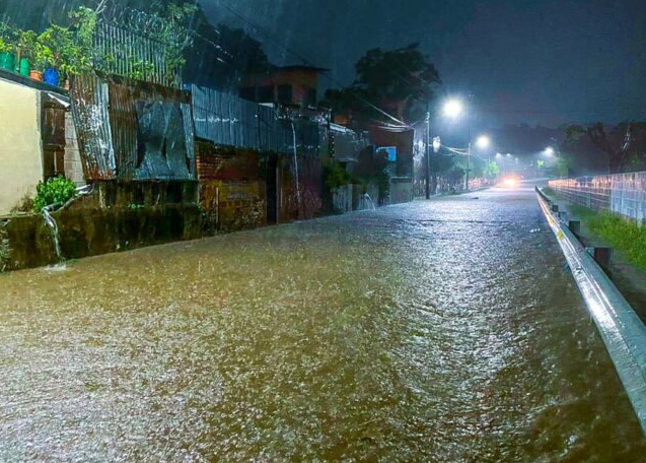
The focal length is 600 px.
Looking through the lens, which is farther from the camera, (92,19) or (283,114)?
(283,114)

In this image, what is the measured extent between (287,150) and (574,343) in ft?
56.2

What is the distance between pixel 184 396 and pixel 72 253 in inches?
294

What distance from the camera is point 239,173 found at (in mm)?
17210

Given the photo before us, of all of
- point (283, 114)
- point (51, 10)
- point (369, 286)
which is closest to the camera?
point (369, 286)

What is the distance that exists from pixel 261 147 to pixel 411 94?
36.8 metres

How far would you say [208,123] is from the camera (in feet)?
52.2

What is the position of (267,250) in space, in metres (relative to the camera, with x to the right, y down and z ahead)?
(-1.08, 0.36, 11.60)

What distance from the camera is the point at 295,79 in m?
39.6

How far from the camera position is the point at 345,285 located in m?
7.49

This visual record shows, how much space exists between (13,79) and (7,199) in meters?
2.14

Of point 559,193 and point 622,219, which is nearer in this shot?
point 622,219

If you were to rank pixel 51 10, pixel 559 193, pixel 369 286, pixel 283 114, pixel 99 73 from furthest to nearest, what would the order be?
pixel 559 193
pixel 283 114
pixel 51 10
pixel 99 73
pixel 369 286

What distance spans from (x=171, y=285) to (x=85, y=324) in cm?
206

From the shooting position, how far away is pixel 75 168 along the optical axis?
11874 millimetres

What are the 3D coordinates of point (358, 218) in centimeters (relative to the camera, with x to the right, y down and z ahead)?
(128, -46, 2182)

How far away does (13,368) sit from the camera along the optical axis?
4.25 metres

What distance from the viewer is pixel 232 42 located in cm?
3185

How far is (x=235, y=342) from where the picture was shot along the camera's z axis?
489 centimetres

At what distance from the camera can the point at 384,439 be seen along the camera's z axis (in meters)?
3.07

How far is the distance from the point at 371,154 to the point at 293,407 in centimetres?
3385

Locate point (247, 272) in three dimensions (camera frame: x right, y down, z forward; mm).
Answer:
(-1087, 593, 8644)
